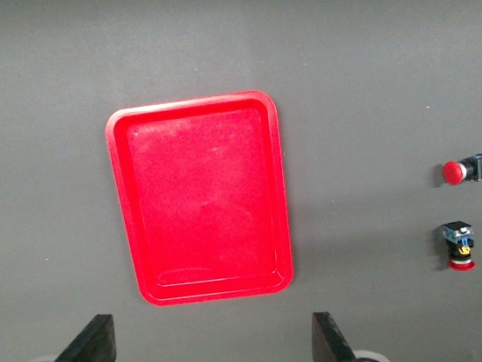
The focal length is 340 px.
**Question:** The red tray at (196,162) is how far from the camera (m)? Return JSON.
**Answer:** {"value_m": 0.557}

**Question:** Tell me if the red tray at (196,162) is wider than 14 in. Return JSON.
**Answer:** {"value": false}

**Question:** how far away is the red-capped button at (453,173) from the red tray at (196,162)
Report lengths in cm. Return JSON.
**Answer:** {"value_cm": 41.2}

